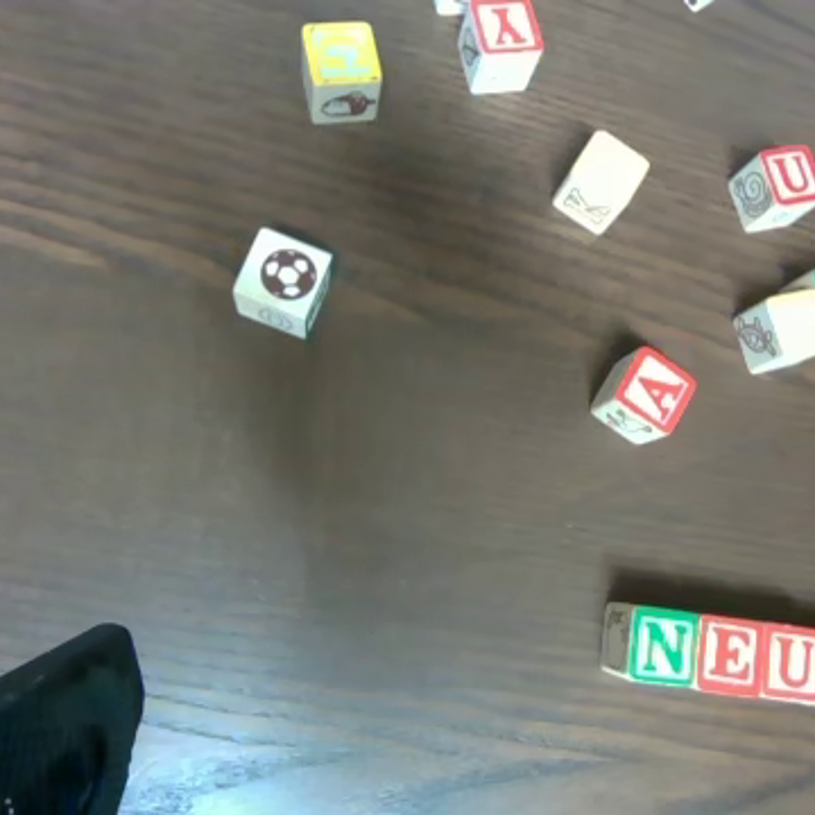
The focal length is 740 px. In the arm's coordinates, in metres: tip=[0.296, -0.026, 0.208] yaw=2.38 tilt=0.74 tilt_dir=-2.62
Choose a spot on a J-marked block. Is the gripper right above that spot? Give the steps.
J-marked block: pixel (592, 195)
Going straight down, the gripper lands at: (350, 613)
Error right in the image ≈ 0.097 m
Error up in the image ≈ 0.188 m
Image right, in the arm's axes = (cos(yaw), sin(yaw)) = (cos(2.38), sin(2.38)) = (-0.724, 0.690)
Image up, in the arm's axes = (-sin(yaw), cos(yaw)) = (-0.690, -0.724)
Move = error right * image right + error up * image up = 0.097 * (-0.724, 0.690) + 0.188 * (-0.690, -0.724) = (-0.200, -0.069) m
Target = tip + move = (0.296, -0.026) + (-0.200, -0.069) = (0.096, -0.095) m
Length of the move = sqrt((-0.200)^2 + (-0.069)^2) = 0.212 m
Lined up (within 0.02 m)? 0.212 >= 0.02, so no
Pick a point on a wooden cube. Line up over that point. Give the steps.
Wooden cube: pixel (340, 53)
Going straight down, the gripper lands at: (350, 613)
Error right in the image ≈ -0.020 m
Error up in the image ≈ 0.234 m
Image right, in the arm's axes = (cos(yaw), sin(yaw)) = (cos(2.38), sin(2.38)) = (-0.724, 0.690)
Image up, in the arm's axes = (-sin(yaw), cos(yaw)) = (-0.690, -0.724)
Move = error right * image right + error up * image up = -0.020 * (-0.724, 0.690) + 0.234 * (-0.690, -0.724) = (-0.147, -0.183) m
Target = tip + move = (0.296, -0.026) + (-0.147, -0.183) = (0.149, -0.209) m
Length of the move = sqrt((-0.147)^2 + (-0.183)^2) = 0.235 m
Lined up already (within 0.02 m)? 0.235 >= 0.02, so no
